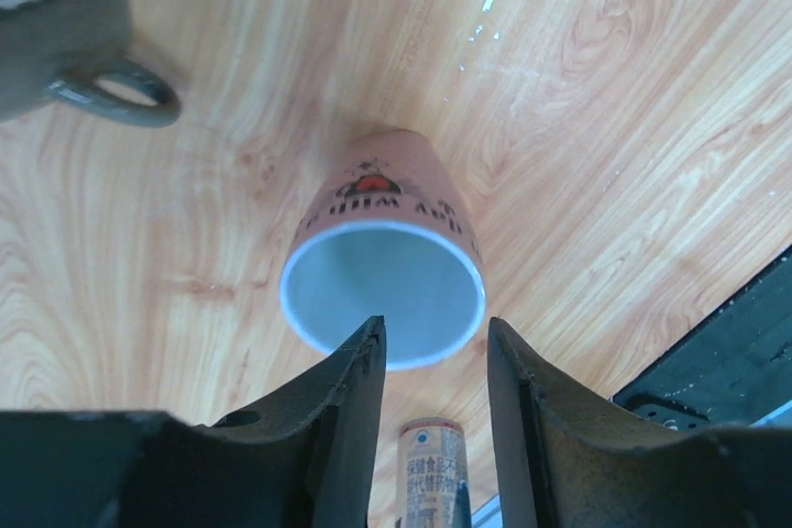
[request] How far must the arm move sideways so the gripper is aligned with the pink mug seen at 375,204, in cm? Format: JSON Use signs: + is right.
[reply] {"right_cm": -1.8}
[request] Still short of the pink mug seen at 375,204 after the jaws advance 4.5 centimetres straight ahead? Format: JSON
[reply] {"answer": false}
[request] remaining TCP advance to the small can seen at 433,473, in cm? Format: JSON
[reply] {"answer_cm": 1.5}
